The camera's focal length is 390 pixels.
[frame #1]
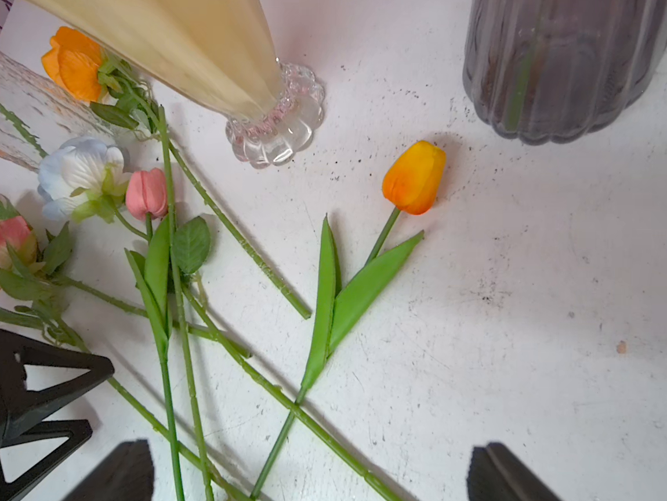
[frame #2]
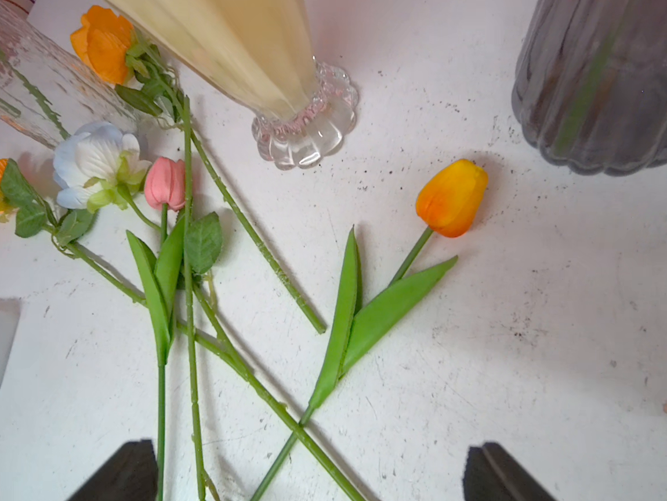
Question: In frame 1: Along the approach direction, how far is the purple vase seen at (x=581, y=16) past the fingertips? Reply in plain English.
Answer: I'd say 135 mm.

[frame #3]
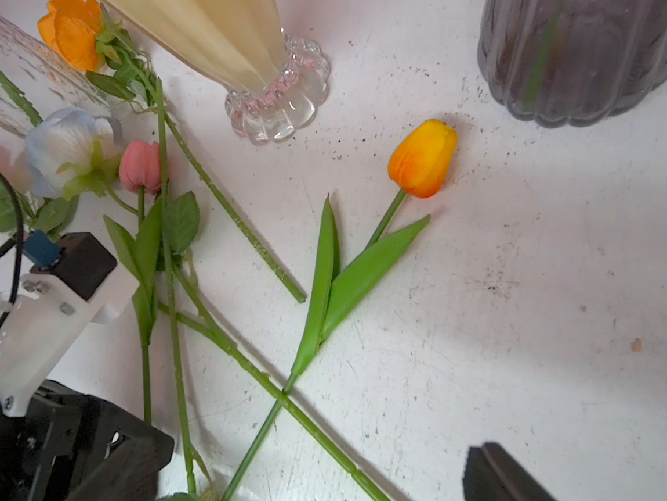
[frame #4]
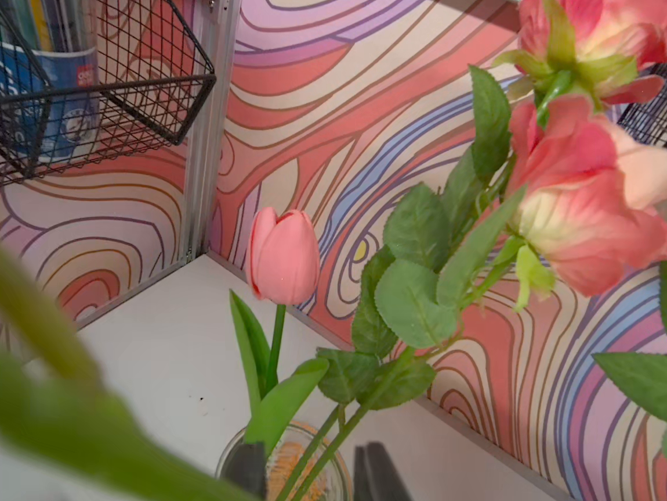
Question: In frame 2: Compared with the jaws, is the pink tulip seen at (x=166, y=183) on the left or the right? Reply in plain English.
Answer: Hmm, left.

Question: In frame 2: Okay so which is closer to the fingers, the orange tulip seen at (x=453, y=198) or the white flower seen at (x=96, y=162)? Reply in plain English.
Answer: Closer one's the orange tulip.

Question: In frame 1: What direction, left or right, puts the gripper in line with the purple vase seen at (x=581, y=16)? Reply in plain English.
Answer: Right for the purple vase seen at (x=581, y=16).

